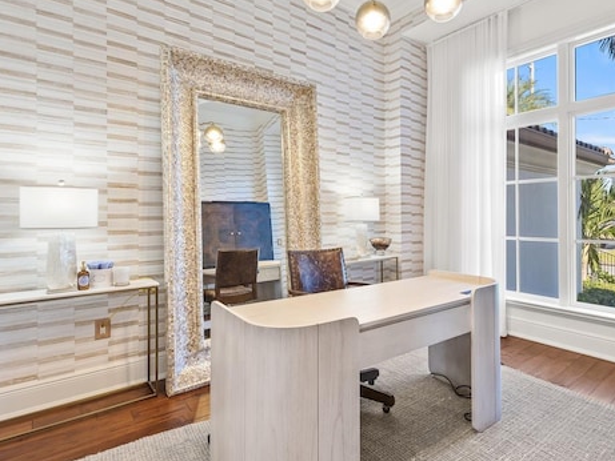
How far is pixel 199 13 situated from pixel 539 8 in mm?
3024

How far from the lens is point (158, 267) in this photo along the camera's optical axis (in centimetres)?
279

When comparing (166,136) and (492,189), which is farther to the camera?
(492,189)

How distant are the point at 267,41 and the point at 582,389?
143 inches

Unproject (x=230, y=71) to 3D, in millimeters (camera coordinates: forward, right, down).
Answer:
(2933, -596, -1267)

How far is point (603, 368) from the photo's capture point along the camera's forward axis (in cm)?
259

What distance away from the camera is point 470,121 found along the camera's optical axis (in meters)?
3.53

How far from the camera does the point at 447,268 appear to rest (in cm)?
376

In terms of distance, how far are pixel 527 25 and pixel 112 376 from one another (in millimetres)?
4511

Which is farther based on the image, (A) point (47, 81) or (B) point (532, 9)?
(B) point (532, 9)

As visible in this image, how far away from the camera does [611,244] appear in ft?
9.27

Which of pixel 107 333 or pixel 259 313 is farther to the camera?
pixel 107 333

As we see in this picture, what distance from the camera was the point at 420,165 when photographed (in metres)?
4.07

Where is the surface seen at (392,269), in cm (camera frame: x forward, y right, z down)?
(400, 96, 43)

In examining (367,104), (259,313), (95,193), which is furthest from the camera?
(367,104)

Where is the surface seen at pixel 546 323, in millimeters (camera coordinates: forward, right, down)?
(3143, 2194, 850)

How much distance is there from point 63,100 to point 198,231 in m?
1.15

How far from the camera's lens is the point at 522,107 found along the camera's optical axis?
3388 mm

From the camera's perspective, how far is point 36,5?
2375 mm

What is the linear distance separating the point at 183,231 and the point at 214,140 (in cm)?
74

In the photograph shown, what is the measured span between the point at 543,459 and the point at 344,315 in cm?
119

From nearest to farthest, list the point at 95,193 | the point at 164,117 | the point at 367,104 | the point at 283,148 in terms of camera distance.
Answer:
the point at 95,193
the point at 164,117
the point at 283,148
the point at 367,104

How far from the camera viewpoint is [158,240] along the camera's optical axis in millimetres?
2786
